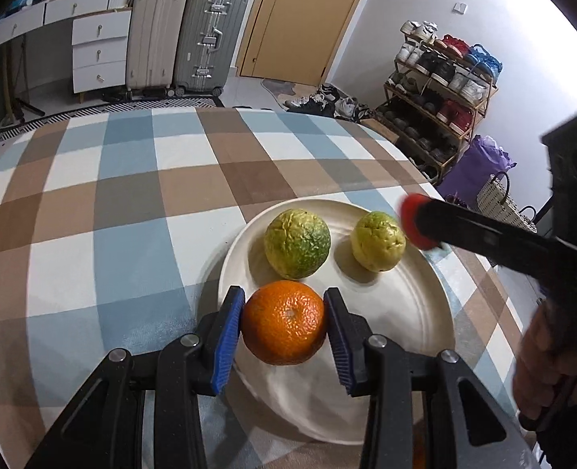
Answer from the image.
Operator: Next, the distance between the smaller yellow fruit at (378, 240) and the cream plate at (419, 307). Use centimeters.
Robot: Estimated: 8.6 centimeters.
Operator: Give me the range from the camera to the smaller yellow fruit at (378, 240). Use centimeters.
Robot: Maybe 18.7 centimeters.
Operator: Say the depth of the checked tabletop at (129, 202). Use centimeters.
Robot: Its depth is about 18.4 centimeters.
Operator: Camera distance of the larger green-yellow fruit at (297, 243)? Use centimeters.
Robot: Around 15.8 centimeters.
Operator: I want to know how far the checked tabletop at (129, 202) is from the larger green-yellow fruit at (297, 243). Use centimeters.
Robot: Best guess: 15.1 centimeters.
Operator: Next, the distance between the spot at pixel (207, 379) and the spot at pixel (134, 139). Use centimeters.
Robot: It comes to 28.0 centimeters.
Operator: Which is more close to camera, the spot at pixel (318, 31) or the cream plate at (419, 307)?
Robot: It's the cream plate at (419, 307).
